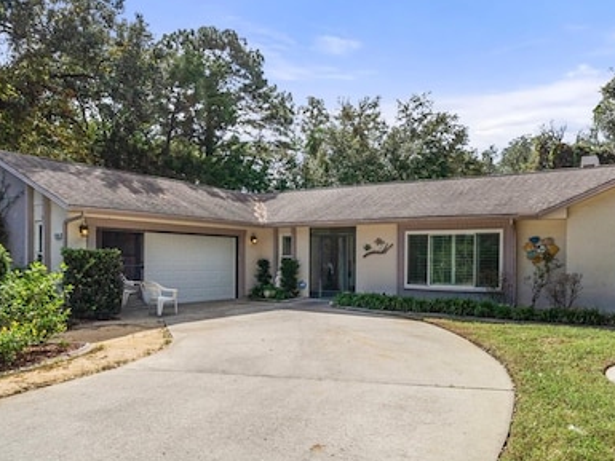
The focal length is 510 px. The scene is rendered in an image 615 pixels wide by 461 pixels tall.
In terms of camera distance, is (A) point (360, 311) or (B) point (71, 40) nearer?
(A) point (360, 311)

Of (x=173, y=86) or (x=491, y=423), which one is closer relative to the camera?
(x=491, y=423)

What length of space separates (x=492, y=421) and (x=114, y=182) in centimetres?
1367

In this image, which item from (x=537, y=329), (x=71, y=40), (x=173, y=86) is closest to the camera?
(x=537, y=329)

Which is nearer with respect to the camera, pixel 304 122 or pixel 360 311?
pixel 360 311

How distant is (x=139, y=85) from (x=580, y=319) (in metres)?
21.0

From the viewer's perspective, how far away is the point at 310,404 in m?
5.59

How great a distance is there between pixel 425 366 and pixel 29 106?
22.5 m

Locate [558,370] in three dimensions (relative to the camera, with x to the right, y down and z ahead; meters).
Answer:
(3.38, 1.89, 6.39)

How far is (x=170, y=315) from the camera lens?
13.6m

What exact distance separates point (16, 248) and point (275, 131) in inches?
852

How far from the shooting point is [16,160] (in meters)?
15.0

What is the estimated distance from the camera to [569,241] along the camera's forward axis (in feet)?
39.2

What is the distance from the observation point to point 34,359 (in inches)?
325

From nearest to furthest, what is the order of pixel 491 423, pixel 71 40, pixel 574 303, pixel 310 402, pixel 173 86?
pixel 491 423 → pixel 310 402 → pixel 574 303 → pixel 71 40 → pixel 173 86

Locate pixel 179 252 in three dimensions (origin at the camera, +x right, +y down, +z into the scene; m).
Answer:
(-3.77, 0.71, 16.15)

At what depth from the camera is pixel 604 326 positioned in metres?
10.4

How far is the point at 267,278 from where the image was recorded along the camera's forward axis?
1807 centimetres

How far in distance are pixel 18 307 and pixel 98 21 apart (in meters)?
18.8

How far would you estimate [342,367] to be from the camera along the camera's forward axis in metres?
7.34

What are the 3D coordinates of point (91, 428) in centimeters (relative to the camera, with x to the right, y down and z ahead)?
(-202, 190, 508)

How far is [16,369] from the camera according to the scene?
7685 mm

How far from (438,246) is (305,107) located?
76.6 feet
